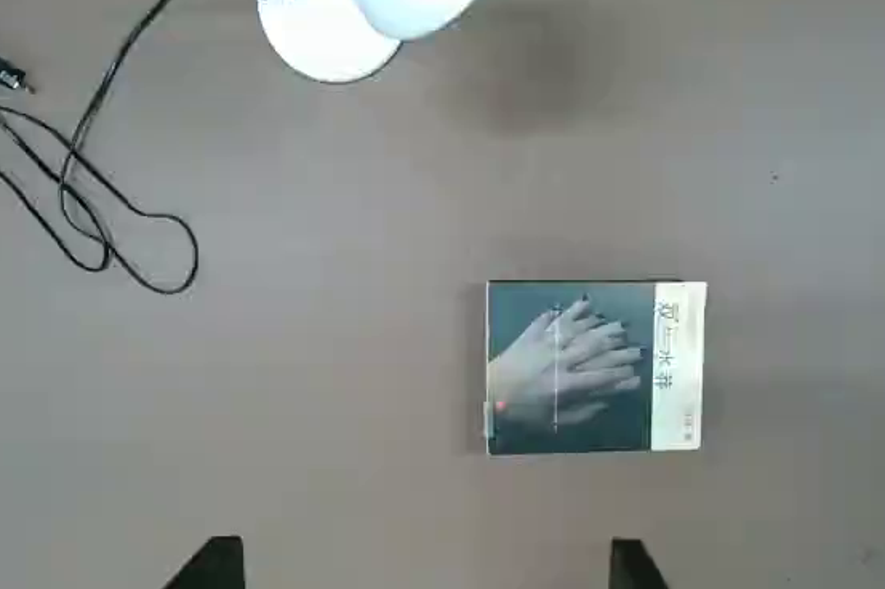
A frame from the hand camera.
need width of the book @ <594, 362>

Approximately 20.9 centimetres

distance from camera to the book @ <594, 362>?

Approximately 59.4 centimetres

